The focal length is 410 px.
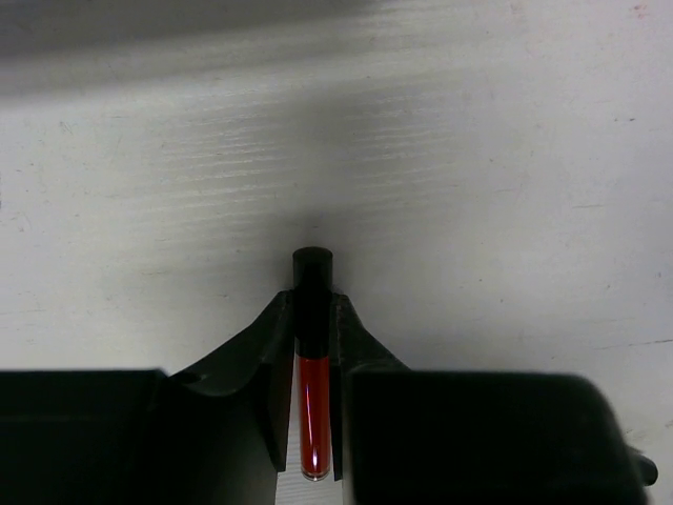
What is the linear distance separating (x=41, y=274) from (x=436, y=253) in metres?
0.137

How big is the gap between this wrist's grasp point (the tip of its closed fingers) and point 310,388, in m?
0.033

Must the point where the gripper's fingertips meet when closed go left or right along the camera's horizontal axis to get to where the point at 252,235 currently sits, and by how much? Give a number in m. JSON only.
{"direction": "left", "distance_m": 0.020}

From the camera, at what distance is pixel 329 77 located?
0.118 m

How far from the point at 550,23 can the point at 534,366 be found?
0.126 m

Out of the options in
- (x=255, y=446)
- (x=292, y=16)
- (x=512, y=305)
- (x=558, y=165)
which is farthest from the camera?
(x=512, y=305)

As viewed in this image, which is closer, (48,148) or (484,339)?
(48,148)

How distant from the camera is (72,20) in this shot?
109 mm

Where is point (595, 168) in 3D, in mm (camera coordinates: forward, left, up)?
(134, -88, 29)

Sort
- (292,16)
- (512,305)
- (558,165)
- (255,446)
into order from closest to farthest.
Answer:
1. (255,446)
2. (292,16)
3. (558,165)
4. (512,305)

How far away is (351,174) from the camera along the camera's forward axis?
0.429 feet

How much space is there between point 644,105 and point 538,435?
0.139 metres

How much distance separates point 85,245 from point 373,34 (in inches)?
4.44

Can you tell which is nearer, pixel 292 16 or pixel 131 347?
pixel 292 16

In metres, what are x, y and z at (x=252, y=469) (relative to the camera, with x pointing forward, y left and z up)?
(0.070, 0.013, -0.037)

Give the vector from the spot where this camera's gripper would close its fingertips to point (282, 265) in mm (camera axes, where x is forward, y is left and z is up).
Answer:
(-6, 11, 14)

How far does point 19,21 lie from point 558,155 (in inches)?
6.31

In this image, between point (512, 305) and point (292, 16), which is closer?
point (292, 16)

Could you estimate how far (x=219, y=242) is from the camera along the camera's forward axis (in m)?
0.139

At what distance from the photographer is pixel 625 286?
15.5 cm

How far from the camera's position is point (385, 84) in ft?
0.393

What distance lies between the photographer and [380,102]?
0.122 m

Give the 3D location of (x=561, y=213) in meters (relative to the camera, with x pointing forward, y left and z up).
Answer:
(0.140, -0.080, 0.015)

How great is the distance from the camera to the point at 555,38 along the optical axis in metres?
0.117

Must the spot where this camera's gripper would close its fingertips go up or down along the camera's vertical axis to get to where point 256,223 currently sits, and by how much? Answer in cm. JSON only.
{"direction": "up", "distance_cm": 2.8}

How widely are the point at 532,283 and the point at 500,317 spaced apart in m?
0.018

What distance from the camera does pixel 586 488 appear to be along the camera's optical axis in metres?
0.029
